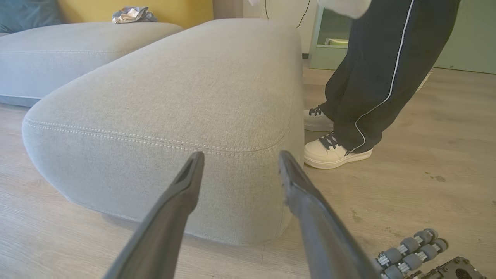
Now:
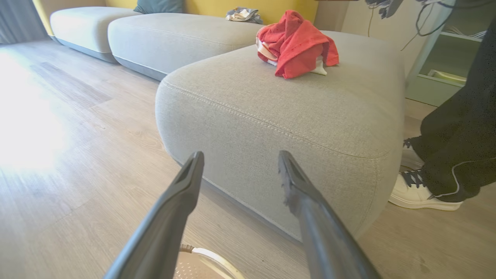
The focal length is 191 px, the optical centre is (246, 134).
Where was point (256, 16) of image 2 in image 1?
[148, 14]
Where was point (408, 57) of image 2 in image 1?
[306, 32]
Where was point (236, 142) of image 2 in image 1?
[129, 171]
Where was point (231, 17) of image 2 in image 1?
[117, 19]
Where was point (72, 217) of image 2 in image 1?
out of view
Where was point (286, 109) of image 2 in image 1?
[172, 119]
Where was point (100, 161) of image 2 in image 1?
out of view
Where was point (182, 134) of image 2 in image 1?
[69, 177]
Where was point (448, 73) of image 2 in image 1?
[341, 39]
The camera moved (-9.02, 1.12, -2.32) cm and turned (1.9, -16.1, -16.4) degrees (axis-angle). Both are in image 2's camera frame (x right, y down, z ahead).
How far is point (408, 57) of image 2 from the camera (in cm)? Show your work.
Match in image 1: (306, 32)
Lens distortion: too large to triangulate
Depth by eye ~ 120.3 cm
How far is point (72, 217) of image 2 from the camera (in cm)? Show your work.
Match in image 1: out of view, so can't triangulate
Depth by eye ~ 52.1 cm
